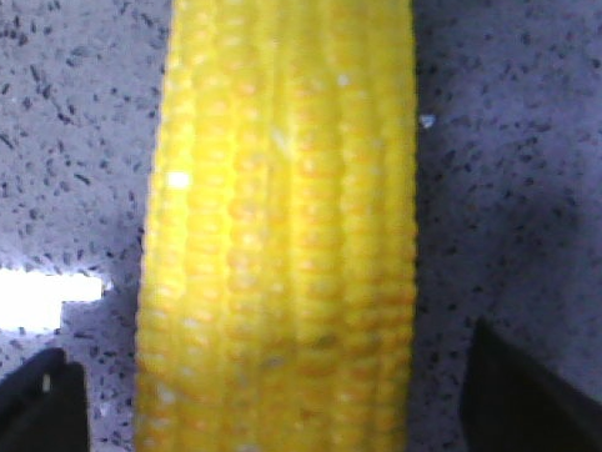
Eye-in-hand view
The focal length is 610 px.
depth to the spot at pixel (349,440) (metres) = 0.100
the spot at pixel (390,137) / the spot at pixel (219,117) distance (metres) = 0.028
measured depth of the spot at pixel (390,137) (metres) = 0.103
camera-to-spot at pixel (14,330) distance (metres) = 0.139
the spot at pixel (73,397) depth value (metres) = 0.091
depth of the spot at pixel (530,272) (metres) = 0.146
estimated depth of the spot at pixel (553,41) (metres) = 0.141
